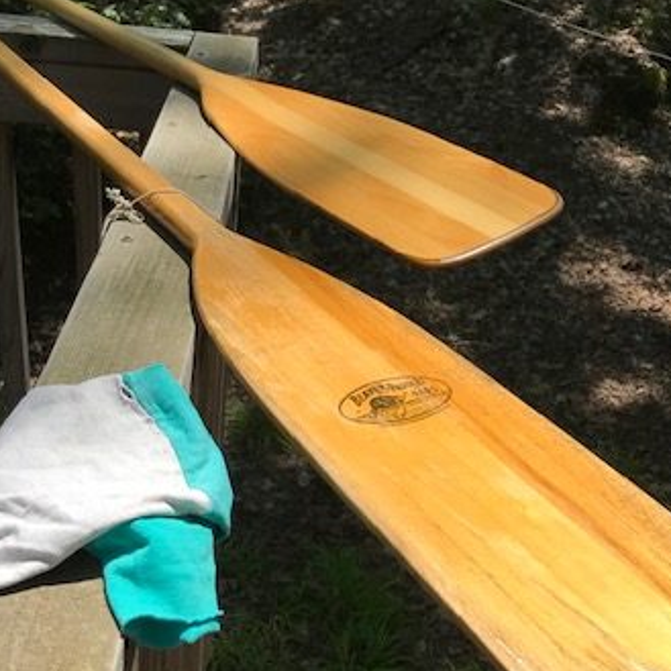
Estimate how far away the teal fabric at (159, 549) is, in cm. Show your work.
Edge pixels: (166, 370), (136, 644)
True size ≈ 21.1 cm
Apparent size = √((166 − 136)² + (644 − 370)²) = 276 px
Focal length ≈ 1100 px
Distance = focal length × true size ÷ apparent size = 1100 × 21.1 ÷ 276 = 84.1 cm
